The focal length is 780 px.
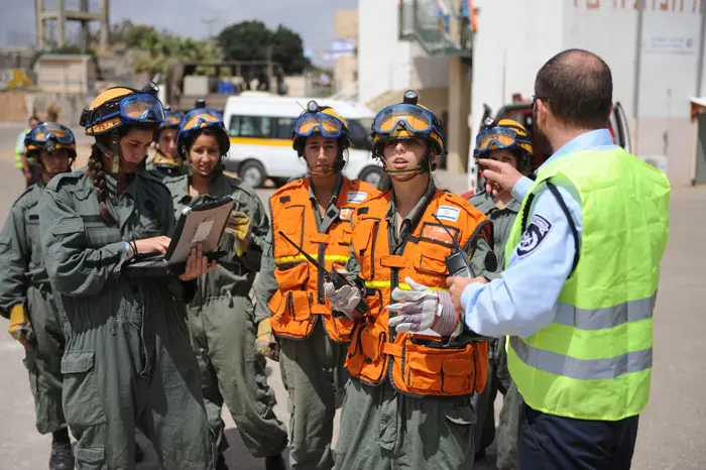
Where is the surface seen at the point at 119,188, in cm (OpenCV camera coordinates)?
(-113, -23, 379)

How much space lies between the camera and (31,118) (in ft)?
49.2

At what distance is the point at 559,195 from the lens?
8.05ft

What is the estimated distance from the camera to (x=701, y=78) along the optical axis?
2116cm

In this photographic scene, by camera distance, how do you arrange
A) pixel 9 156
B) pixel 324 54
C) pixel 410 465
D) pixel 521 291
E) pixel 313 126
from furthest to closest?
pixel 324 54 → pixel 9 156 → pixel 313 126 → pixel 410 465 → pixel 521 291

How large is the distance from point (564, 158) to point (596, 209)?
0.70 feet

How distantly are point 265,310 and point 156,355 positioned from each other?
43.0 inches

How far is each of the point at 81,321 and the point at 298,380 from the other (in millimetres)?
1327

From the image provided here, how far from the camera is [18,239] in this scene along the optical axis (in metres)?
5.00

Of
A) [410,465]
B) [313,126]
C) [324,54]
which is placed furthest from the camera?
[324,54]

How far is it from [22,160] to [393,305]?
409 inches

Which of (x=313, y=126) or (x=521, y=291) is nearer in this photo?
(x=521, y=291)

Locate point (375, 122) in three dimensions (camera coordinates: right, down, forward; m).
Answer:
(0.11, -0.52, 3.63)

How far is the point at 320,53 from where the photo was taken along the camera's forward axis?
78.3 m

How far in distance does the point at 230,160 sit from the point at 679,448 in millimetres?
17735

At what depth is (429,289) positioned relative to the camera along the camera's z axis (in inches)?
116

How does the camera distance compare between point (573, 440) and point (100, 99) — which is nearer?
point (573, 440)

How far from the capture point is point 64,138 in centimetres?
557

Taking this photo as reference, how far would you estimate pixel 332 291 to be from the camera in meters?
3.47

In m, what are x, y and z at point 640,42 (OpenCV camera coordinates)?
(7.49, -5.00, 20.36)

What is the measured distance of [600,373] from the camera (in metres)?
2.52

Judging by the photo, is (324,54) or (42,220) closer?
(42,220)

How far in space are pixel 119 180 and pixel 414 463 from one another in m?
1.92
